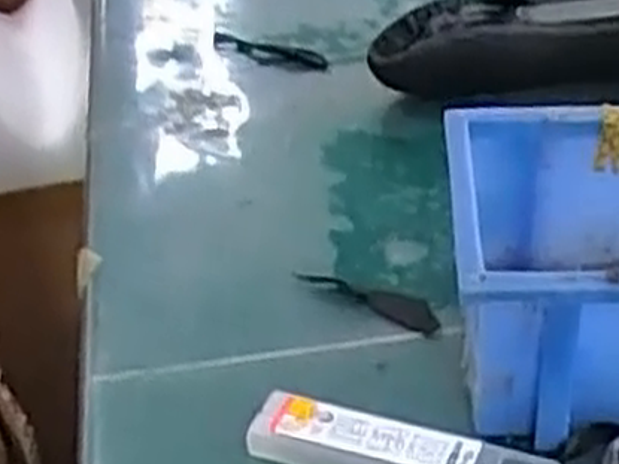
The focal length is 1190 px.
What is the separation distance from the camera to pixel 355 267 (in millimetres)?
520

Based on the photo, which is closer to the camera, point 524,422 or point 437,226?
point 524,422

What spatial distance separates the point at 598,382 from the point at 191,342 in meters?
0.17

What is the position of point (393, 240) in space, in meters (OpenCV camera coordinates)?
(0.038, 0.004, 0.537)

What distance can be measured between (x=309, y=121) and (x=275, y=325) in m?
0.16

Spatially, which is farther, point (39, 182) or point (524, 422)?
point (39, 182)

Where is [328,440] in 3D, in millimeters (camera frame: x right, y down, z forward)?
(7, 74, 420)

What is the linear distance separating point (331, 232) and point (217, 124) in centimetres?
12.6

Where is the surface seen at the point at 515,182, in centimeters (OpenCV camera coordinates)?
(8.5, -2.0, 48.6)

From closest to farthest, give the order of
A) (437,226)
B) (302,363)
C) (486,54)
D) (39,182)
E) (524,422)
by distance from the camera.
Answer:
1. (524,422)
2. (302,363)
3. (437,226)
4. (486,54)
5. (39,182)

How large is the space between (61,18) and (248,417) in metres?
0.64

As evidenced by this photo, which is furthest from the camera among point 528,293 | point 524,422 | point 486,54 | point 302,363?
point 486,54

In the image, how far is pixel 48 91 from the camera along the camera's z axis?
1.03m

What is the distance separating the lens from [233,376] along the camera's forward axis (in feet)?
1.50

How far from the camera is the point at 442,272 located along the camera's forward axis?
20.32 inches

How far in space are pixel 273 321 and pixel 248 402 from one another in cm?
5.4

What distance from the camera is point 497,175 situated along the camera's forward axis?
48.5cm

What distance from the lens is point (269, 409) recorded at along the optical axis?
0.43 metres

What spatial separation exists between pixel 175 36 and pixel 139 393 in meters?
0.38

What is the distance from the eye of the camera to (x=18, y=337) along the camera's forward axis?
0.96 metres

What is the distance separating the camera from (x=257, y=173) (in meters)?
0.59

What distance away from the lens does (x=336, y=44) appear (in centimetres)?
71.5

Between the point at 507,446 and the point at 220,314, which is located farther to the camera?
the point at 220,314
